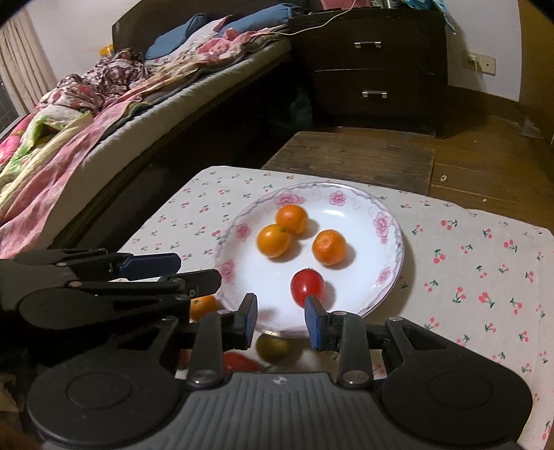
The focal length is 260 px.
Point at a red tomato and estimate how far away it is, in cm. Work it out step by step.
Location: (306, 281)
Edges: (291, 293), (323, 280)
Apparent span = √((323 - 291)² + (293 - 280)²) = 35 px
Physical span ≈ 3.0 cm
Distance from the camera = focal length × physical span / apparent span = 260 × 3.0 / 35 = 22.3 cm
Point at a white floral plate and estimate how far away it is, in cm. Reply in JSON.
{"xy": [358, 283], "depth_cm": 22.7}
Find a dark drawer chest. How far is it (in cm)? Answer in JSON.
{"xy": [376, 64], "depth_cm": 70.3}
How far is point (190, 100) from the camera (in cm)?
47.6
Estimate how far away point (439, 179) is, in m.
0.66
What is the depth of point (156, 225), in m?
0.38
